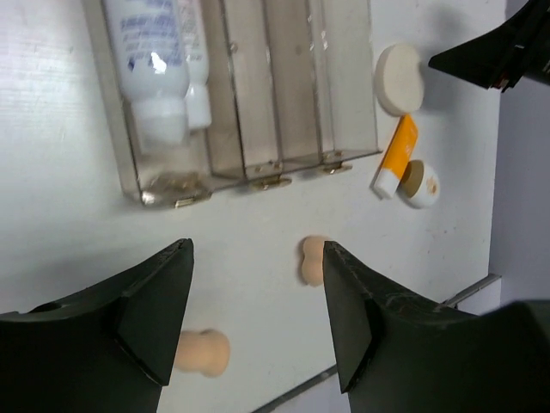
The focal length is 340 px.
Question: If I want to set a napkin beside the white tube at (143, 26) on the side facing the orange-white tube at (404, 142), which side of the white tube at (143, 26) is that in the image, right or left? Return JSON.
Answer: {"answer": "right"}

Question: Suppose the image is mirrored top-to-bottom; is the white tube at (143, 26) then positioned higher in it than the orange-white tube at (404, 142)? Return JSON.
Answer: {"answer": "no"}

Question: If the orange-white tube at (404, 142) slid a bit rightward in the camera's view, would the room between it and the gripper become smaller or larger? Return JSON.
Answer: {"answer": "larger"}

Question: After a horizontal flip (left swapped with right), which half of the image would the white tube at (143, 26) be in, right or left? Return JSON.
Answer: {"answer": "right"}

